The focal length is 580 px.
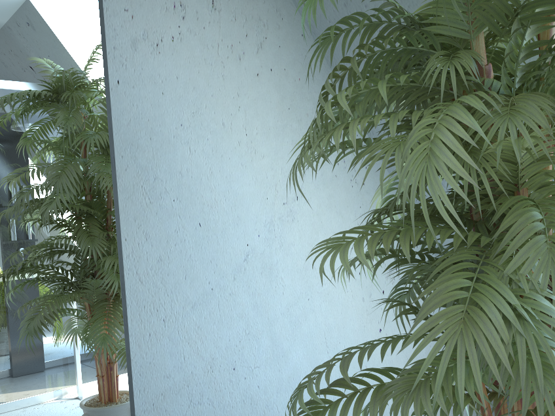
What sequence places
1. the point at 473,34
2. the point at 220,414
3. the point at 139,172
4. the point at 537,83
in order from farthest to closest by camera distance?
1. the point at 220,414
2. the point at 139,172
3. the point at 473,34
4. the point at 537,83

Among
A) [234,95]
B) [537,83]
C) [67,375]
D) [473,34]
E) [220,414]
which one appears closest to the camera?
[537,83]

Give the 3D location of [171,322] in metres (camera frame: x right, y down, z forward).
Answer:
(-0.35, 0.37, 1.87)

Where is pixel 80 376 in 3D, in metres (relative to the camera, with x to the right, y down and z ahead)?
(-0.58, 0.49, 1.68)

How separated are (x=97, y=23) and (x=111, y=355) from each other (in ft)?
3.35

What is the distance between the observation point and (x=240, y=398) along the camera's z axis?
2.02 m

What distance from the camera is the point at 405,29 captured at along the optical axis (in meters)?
1.42

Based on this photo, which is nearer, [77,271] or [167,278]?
[77,271]

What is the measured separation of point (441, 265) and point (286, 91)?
1.43 metres

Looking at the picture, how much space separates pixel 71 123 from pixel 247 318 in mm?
889

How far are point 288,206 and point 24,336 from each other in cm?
105

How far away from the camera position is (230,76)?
209 centimetres

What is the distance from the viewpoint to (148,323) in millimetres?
1815

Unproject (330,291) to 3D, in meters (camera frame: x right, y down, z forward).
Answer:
(0.22, 0.34, 2.35)

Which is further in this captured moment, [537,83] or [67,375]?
[67,375]

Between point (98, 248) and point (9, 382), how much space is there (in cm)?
44

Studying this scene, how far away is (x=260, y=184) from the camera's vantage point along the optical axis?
2.15 m

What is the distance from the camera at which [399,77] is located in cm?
111

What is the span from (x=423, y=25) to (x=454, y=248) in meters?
0.61

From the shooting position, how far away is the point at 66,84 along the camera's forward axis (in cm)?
172

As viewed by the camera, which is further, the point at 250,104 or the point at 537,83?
the point at 250,104

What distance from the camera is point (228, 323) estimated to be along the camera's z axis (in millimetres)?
2014

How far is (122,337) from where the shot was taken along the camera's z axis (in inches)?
69.9
